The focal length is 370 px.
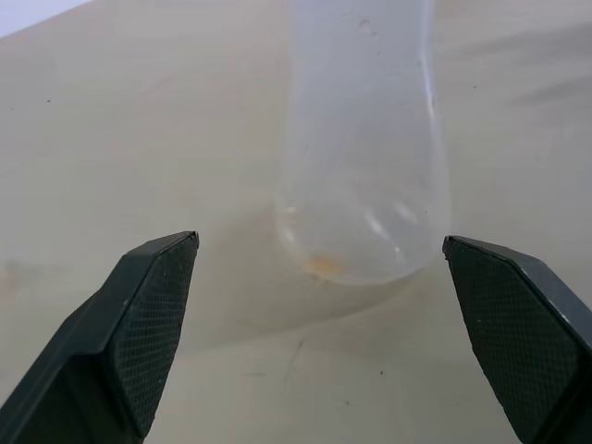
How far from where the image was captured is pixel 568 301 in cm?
6.4

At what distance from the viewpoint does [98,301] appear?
0.062 meters

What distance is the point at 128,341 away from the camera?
6.1 cm

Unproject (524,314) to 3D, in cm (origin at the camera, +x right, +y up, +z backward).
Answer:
(4.3, -1.7, -6.8)

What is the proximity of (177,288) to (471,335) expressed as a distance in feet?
0.234

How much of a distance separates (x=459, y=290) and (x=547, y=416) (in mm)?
37

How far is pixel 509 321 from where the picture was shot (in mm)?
73

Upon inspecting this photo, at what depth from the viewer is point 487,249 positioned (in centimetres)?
8.3

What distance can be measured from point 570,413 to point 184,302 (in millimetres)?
80

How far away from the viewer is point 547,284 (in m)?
0.067

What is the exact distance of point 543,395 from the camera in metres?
0.063

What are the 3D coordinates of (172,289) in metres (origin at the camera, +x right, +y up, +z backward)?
(-0.028, -0.015, -0.081)

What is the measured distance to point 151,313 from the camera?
0.069 metres

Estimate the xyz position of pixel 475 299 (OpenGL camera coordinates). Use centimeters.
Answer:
(4.3, -1.8, -8.6)

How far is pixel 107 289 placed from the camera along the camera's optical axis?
65 mm

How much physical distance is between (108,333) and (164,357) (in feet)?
0.070
